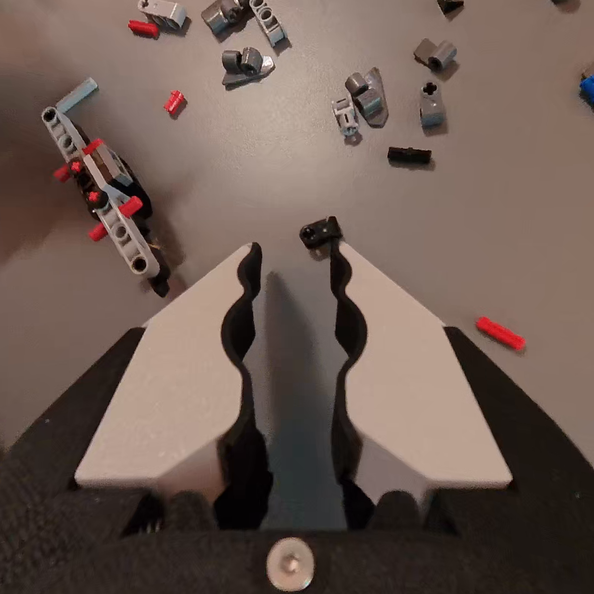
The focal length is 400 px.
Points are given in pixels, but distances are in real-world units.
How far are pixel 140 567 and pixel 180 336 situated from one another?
0.155ft

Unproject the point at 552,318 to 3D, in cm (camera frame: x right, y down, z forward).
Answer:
(8.6, 0.7, 13.7)

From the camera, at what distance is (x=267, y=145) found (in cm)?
17.1

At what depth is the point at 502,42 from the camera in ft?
0.499

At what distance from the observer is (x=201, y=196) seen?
17.6 cm

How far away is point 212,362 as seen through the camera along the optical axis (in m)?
0.084

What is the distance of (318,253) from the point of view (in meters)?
0.160

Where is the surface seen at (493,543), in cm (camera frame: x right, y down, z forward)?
(2.7, 3.3, 5.6)

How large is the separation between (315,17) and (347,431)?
0.178 m

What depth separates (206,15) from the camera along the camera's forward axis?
18.2 centimetres

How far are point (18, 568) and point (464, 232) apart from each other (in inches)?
5.80

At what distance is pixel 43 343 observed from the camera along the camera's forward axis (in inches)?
7.30

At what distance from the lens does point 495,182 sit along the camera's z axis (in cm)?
14.7

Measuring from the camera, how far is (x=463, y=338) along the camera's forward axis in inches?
3.58

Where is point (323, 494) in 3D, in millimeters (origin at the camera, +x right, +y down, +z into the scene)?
(9, 70, 147)
